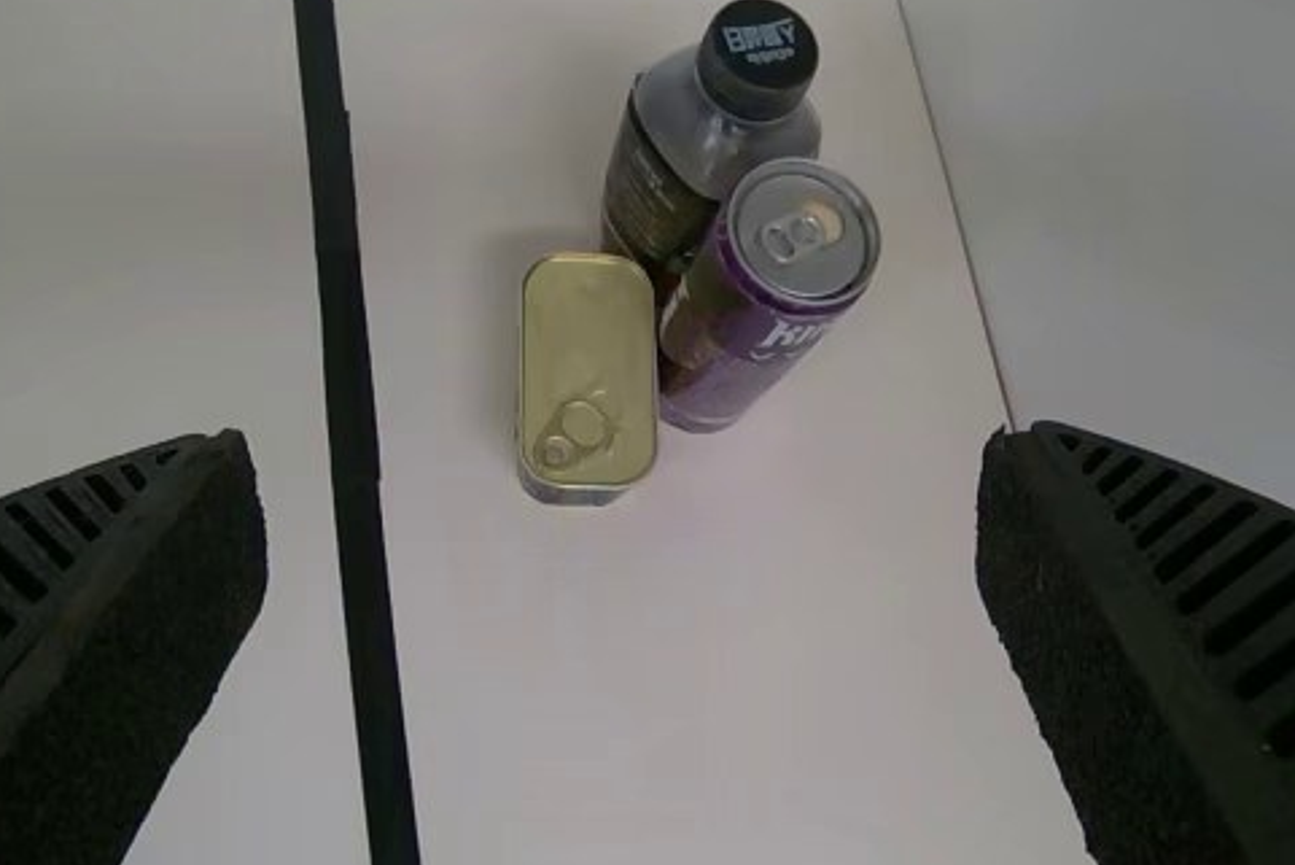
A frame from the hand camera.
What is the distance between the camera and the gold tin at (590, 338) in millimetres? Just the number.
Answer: 437
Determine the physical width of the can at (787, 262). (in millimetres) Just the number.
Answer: 51
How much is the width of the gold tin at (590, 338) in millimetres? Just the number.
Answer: 55
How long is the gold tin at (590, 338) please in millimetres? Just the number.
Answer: 104
